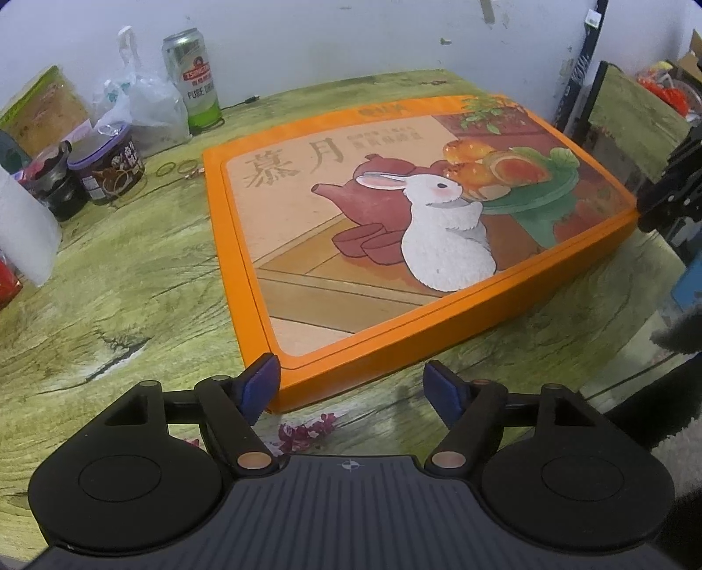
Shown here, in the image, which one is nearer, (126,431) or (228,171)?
(126,431)

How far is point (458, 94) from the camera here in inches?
19.37

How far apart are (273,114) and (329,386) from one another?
1.418ft

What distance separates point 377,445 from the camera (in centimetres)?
18.8

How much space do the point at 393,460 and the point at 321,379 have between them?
4.36 inches

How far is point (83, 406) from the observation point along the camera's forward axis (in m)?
0.199

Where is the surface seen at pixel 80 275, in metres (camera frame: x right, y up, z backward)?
(-0.309, 0.015, -0.283)

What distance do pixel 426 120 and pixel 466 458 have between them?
0.333 meters

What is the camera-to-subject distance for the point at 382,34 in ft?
1.561

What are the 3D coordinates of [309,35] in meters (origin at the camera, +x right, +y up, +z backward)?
(-0.070, 0.429, -0.437)

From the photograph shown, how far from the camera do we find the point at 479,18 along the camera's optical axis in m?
0.486

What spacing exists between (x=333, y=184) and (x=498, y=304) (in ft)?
0.491

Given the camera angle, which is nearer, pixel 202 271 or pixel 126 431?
pixel 126 431

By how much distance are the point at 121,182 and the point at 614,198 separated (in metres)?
0.581

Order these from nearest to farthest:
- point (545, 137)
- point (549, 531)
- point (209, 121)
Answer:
point (549, 531) → point (545, 137) → point (209, 121)

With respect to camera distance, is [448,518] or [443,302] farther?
[443,302]

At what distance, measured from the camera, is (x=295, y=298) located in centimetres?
18.8

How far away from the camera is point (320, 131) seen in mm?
293

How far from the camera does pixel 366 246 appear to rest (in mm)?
209

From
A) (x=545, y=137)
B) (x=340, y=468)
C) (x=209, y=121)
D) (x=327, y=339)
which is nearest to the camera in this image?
(x=340, y=468)

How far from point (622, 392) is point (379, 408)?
0.676 ft

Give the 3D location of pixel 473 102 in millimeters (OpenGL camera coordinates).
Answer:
(153, 232, -345)

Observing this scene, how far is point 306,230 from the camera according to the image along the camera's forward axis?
0.218 metres
